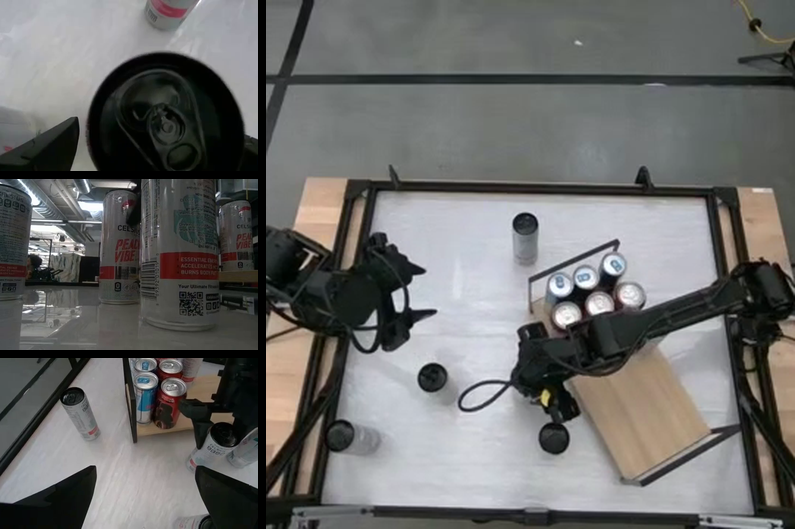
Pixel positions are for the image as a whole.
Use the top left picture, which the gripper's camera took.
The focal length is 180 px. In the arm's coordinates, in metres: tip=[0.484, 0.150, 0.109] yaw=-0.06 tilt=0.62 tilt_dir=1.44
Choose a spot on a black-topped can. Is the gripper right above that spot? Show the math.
Black-topped can: at (166, 124)
Where the gripper would land: (134, 126)
Error right in the picture ≈ 0.005 m
Error up in the picture ≈ -0.004 m
Picture right, in the arm's axes = (cos(yaw), sin(yaw)) = (cos(-0.06), sin(-0.06)) = (0.998, -0.060)
Picture up, in the arm's axes = (-sin(yaw), cos(yaw)) = (0.060, 0.998)
Move = error right * picture right + error up * picture up = 0.005 * (0.998, -0.060) + (-0.004) * (0.060, 0.998) = (0.005, -0.004) m
Target = tip + move = (0.484, 0.150) + (0.005, -0.004) = (0.489, 0.146) m
Length of the move = sqrt(0.005^2 + (-0.004)^2) = 0.006 m
Lined up (within 0.02 m)? 0.006 < 0.02, so yes
